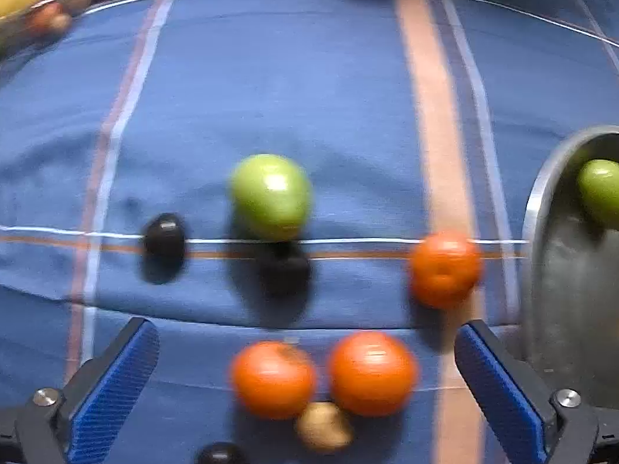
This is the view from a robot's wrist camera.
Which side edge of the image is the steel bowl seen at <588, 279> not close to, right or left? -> left
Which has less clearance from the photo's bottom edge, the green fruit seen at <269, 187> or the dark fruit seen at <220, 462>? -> the dark fruit
